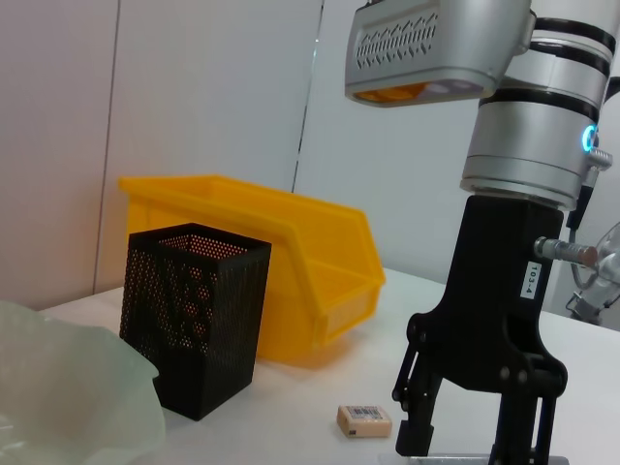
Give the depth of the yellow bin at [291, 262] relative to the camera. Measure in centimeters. 45.8 cm, roughly.
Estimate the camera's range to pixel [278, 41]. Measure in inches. I'd say 31.3 in.
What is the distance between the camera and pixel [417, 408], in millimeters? Depth: 314 mm.
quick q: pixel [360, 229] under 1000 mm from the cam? yes
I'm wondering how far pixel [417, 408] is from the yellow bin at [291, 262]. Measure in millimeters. About 174 mm apart.
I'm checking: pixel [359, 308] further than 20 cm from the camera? yes
